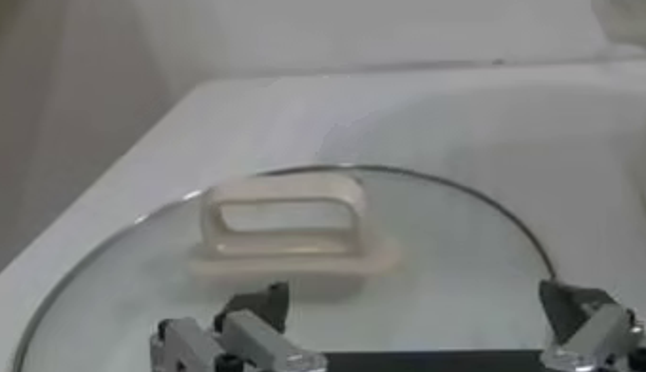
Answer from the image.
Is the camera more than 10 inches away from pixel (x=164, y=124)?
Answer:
yes
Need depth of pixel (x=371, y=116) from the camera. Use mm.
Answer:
In camera coordinates, pixel (x=371, y=116) has a depth of 566 millimetres.
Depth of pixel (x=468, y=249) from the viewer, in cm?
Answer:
Pixel (x=468, y=249) sits 36.7 centimetres from the camera.
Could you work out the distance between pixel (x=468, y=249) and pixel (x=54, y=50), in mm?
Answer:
In the real scene, pixel (x=468, y=249) and pixel (x=54, y=50) are separated by 588 millimetres, point to point.
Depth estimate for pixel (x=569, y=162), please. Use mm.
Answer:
The estimated depth of pixel (x=569, y=162) from the camera is 447 millimetres.
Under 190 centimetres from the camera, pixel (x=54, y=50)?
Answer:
yes
